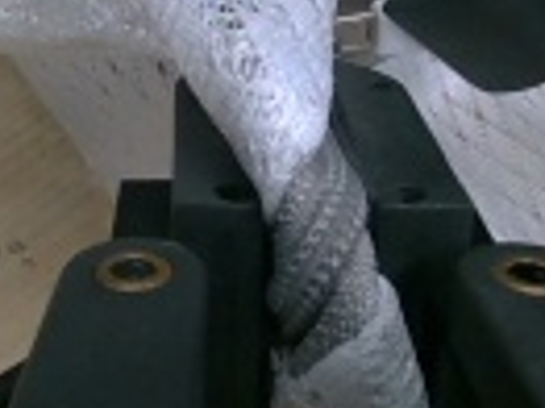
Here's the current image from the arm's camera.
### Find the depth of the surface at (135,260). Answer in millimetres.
76 mm

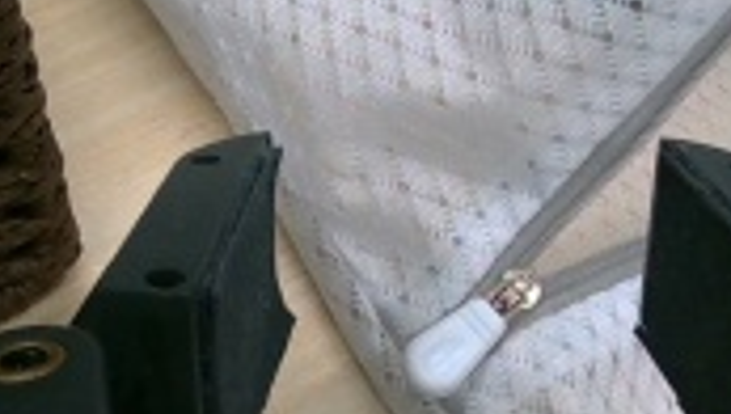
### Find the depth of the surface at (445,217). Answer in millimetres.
163 mm

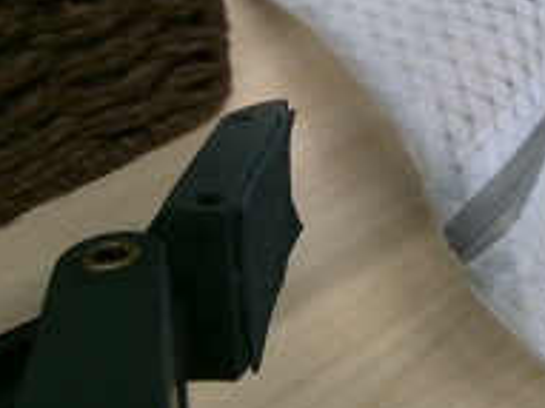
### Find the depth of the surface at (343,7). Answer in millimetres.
166 mm

